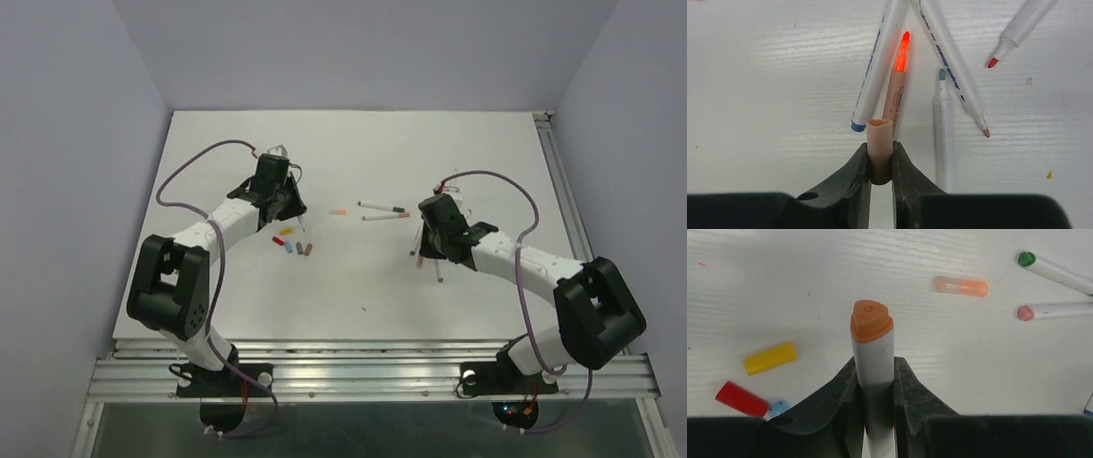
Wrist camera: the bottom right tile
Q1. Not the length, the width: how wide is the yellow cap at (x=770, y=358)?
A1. 1.2 centimetres

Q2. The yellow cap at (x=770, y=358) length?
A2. 3.2 centimetres

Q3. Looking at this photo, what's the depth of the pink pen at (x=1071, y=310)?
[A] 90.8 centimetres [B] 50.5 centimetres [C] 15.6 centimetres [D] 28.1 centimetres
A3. D

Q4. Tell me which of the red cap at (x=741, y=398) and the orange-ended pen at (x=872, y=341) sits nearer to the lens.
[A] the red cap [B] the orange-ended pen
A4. B

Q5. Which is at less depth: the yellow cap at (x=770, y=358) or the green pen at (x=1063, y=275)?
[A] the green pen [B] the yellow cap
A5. B

